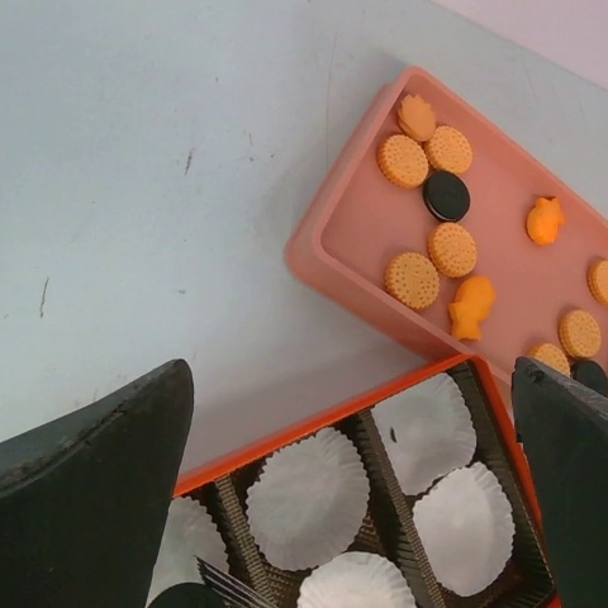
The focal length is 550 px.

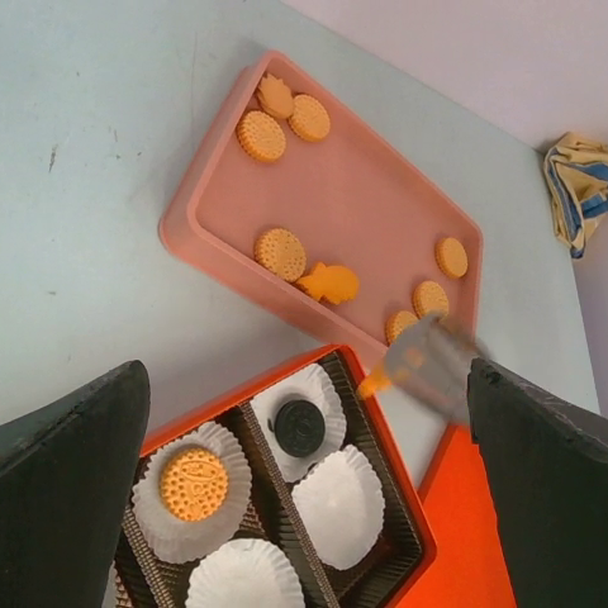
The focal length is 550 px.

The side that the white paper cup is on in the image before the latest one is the right.
